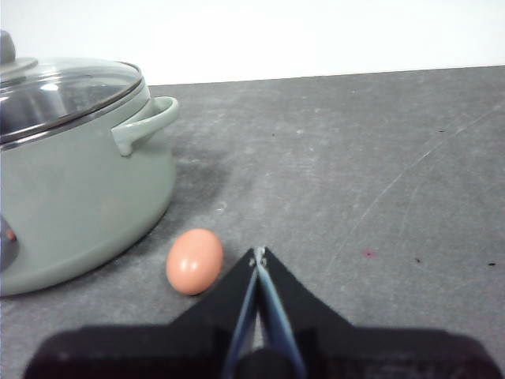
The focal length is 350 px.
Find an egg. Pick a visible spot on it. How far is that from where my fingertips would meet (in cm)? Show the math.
Where the fingertips would meet: pixel (258, 256), depth ≈ 13.4 cm
Egg: pixel (194, 260), depth ≈ 26.8 cm
Forward = object depth - fingertip depth = 26.8 - 13.4 = 13.4 cm
Right of the fingertips ≈ -4.8 cm
Down from the fingertips ≈ 2.9 cm
Total distance = √(forward² + right² + down²) = √(13.4² + (-4.8)² + 2.9²) = 14.5 cm
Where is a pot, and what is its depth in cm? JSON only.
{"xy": [75, 189], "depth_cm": 26.5}
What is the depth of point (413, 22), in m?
0.658
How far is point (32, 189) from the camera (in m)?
0.247
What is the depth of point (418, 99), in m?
0.567
